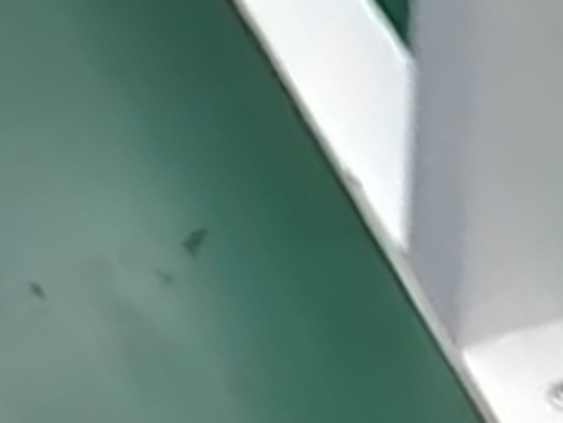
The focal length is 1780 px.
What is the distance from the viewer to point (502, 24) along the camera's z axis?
40.1 centimetres

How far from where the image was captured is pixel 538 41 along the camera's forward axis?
0.409m

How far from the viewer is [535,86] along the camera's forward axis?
0.420m

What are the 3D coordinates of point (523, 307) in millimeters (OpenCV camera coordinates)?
(65, 26, 471)

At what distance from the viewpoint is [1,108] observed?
0.811 metres

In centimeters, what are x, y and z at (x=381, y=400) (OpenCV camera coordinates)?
(2.8, 5.3, 49.7)

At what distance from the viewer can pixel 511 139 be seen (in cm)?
43.0

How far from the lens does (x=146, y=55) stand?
2.670 ft

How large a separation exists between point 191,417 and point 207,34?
1.103 ft

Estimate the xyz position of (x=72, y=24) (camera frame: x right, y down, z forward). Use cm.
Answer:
(-9.1, -8.2, 79.9)

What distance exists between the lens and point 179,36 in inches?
31.87

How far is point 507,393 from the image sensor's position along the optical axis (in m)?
0.464

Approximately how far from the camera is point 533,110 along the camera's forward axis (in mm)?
425
